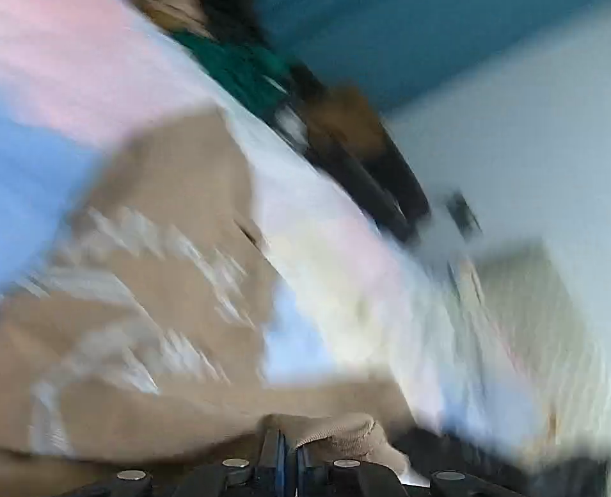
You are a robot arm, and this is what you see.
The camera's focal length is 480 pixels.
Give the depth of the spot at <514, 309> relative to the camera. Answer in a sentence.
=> Relative to the camera, the spot at <514, 309> sits at a depth of 1.66 m.
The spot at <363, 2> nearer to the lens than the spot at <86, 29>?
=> no
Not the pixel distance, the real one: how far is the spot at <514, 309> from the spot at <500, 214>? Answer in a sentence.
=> Between the spot at <514, 309> and the spot at <500, 214>, the distance is 0.46 m.
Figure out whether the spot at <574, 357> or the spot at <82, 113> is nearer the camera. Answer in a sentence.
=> In the comparison between the spot at <82, 113> and the spot at <574, 357>, the closer to the camera is the spot at <82, 113>.
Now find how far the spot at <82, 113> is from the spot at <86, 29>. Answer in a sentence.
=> The vector from the spot at <86, 29> to the spot at <82, 113> has a length of 0.13 m.
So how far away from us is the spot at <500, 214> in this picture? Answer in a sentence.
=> By my estimate, the spot at <500, 214> is 1.93 m from the camera.
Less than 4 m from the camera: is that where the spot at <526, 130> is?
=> yes
